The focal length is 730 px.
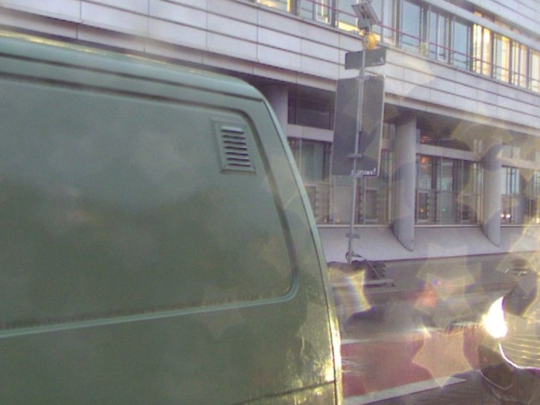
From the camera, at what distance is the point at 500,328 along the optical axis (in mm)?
5749

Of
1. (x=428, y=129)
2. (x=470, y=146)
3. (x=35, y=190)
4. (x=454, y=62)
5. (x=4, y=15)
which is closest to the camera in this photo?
(x=35, y=190)

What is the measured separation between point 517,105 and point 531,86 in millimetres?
1212

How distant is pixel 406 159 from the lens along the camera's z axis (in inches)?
859

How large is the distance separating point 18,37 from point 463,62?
23.8 meters

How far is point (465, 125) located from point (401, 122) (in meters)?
5.16

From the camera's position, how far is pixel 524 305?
5.68 meters

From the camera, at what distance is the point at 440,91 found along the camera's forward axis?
2195cm

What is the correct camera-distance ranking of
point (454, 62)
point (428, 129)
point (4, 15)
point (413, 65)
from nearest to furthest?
1. point (4, 15)
2. point (413, 65)
3. point (454, 62)
4. point (428, 129)

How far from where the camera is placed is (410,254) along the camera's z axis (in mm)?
21419

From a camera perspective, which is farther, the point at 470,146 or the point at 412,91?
the point at 470,146

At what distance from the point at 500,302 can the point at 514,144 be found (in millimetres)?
24565

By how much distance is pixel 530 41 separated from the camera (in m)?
27.2

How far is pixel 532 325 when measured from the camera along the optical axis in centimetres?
547

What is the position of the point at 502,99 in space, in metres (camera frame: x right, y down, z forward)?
(7.53, -3.26, 25.10)

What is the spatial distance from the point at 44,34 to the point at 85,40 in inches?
7.1

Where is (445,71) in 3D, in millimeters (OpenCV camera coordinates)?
(5035, -3672, 22098)

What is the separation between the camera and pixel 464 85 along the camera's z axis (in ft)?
75.8

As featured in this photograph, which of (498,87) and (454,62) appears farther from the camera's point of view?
(498,87)

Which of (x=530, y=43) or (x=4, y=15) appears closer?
(x=4, y=15)

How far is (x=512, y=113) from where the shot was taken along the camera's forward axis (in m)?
25.7

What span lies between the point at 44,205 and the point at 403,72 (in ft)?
64.6

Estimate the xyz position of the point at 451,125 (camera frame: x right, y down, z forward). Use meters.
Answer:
(5.98, -2.47, 25.22)
